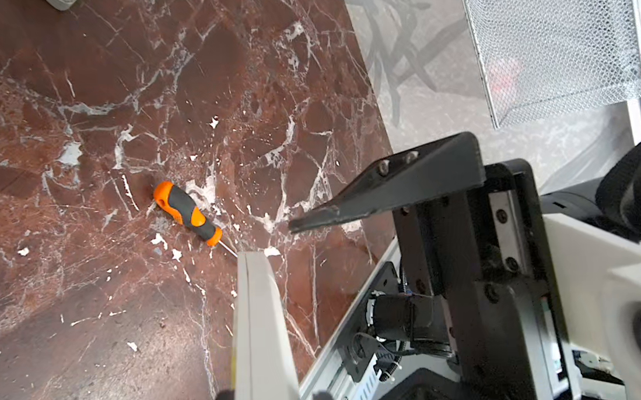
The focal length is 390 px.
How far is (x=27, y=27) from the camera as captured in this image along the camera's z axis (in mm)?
281

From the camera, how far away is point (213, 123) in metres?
0.424

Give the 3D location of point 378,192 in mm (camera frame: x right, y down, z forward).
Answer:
(22, -3, 158)

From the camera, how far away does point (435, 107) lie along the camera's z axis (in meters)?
0.773

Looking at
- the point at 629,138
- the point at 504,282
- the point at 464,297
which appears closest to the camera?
the point at 504,282

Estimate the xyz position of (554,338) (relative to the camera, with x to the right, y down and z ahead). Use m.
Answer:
(0.097, 0.054, 0.177)

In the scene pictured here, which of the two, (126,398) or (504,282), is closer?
(504,282)

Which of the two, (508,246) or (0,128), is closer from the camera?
(508,246)

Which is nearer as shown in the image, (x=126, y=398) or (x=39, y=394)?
(x=39, y=394)

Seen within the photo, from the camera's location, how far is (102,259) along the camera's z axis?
30.8 cm

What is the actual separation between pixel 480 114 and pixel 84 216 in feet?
2.202

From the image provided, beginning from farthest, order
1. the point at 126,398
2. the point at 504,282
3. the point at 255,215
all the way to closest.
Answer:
1. the point at 255,215
2. the point at 126,398
3. the point at 504,282

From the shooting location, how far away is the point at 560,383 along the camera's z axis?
6.97 inches

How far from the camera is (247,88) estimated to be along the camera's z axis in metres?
0.473

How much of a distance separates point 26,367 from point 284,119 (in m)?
0.376

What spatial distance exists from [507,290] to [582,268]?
0.027 metres

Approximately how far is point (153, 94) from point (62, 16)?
9.3cm

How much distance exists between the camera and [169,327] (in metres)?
0.350

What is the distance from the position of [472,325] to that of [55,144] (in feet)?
1.018

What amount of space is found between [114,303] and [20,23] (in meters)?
0.218

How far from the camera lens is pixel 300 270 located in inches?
20.24

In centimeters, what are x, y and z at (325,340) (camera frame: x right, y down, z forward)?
(0.4, 17.7, 53.8)

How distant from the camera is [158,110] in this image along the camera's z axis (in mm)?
368
